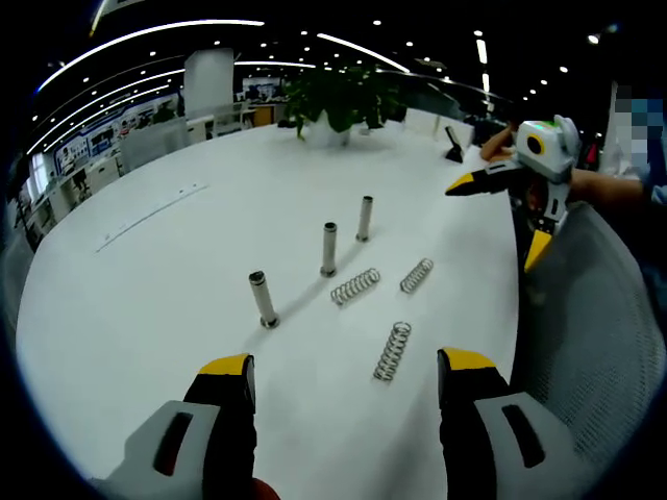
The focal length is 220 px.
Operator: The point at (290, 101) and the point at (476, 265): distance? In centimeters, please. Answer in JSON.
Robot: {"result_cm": 72.1}
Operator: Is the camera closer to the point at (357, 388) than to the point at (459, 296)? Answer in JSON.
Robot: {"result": true}
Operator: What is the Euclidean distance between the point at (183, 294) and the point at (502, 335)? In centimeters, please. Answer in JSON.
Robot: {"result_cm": 34.1}
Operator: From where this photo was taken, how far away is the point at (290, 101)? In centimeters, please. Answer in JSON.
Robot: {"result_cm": 60.2}
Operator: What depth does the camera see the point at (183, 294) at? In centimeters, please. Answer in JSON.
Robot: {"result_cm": 18.9}
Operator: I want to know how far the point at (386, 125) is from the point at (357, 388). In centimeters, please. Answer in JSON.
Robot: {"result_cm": 147.2}
